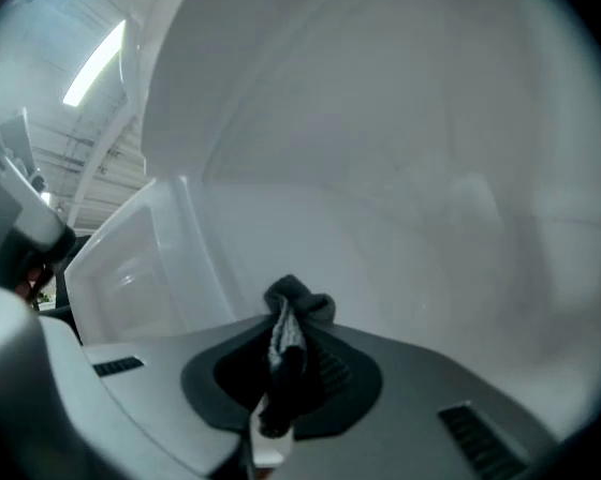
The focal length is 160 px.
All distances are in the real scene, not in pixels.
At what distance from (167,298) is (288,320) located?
0.303 feet

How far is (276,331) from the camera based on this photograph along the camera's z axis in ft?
0.293

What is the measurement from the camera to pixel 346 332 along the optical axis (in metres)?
0.079

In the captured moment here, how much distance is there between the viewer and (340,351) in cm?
6.7

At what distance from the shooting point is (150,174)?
0.327 ft

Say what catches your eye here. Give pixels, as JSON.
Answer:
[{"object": "white inner wall", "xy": [408, 205]}, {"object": "dark cloth", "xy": [291, 306]}]

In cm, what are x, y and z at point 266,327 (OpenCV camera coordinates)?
(-1.9, 5.1, 8.8)

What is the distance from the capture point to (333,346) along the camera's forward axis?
2.84 inches

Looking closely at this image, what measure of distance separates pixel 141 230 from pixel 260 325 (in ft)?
0.408

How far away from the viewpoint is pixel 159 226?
0.100m

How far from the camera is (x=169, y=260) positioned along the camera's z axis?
0.326ft

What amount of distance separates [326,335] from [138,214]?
16.9 centimetres

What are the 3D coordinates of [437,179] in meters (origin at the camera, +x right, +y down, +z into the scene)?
(0.151, -0.064, 0.143)

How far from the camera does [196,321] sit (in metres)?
0.096
